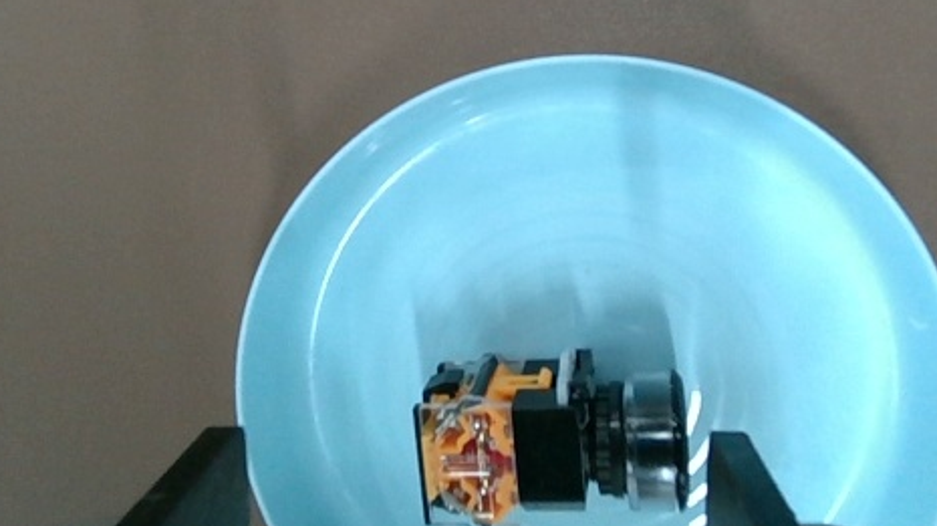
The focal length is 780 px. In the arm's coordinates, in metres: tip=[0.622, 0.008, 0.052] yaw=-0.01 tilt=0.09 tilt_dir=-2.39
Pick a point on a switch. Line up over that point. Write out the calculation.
Switch: pixel (551, 436)
Spot straight below the gripper: (491, 413)
Offset right in the image ~ 0.015 m
Offset up in the image ~ -0.004 m
Image right, in the arm's axes = (cos(yaw), sin(yaw)) = (cos(-0.01), sin(-0.01)) = (1.000, -0.010)
Image up, in the arm's axes = (-sin(yaw), cos(yaw)) = (0.010, 1.000)
Move = offset right * image right + offset up * image up = 0.015 * (1.000, -0.010) + (-0.004) * (0.010, 1.000) = (0.015, -0.004) m
Goal = tip + move = (0.622, 0.008) + (0.015, -0.004) = (0.637, 0.004) m
Length of the move = sqrt(0.015**2 + (-0.004)**2) = 0.016 m
Lined up before moving (within 0.02 m)? 0.016 < 0.02, so yes
